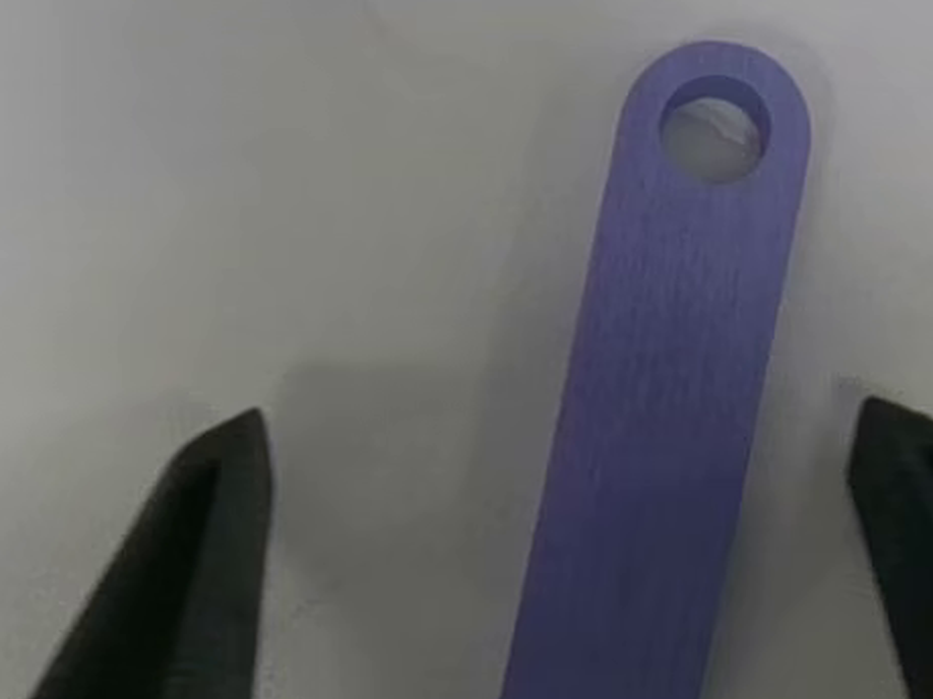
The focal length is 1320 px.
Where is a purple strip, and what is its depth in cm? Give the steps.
Location: (649, 460)
Endpoints: (544, 492), (735, 531)
Size in the image = √((735 - 544)² + (531 - 492)²) = 195 px
True size ≈ 1.8 cm
Distance from the camera = focal length × true size / size in the image = 1320 × 1.8 / 195 = 12.2 cm
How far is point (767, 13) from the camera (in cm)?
12.8
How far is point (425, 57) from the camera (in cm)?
13.0
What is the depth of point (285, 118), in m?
0.130
